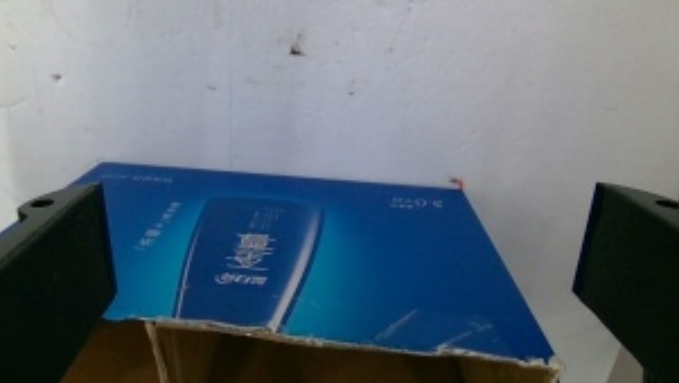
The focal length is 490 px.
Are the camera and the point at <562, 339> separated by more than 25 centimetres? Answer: Yep
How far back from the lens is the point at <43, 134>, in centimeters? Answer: Around 31.2 centimetres
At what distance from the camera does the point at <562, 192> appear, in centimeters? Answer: Around 33.4 centimetres
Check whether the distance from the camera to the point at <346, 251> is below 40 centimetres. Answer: Yep
